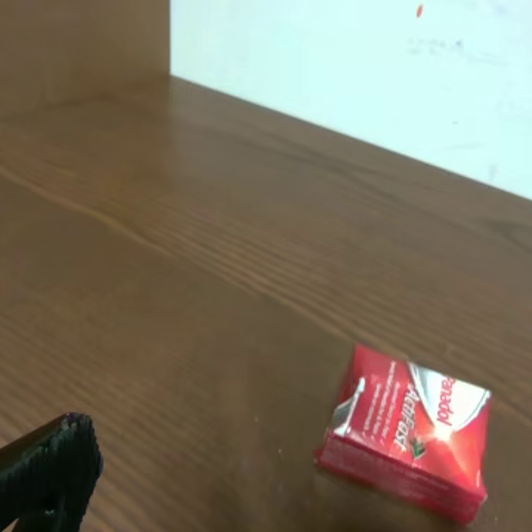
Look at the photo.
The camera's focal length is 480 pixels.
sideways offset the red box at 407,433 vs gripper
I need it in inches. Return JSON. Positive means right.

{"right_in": 1.9}

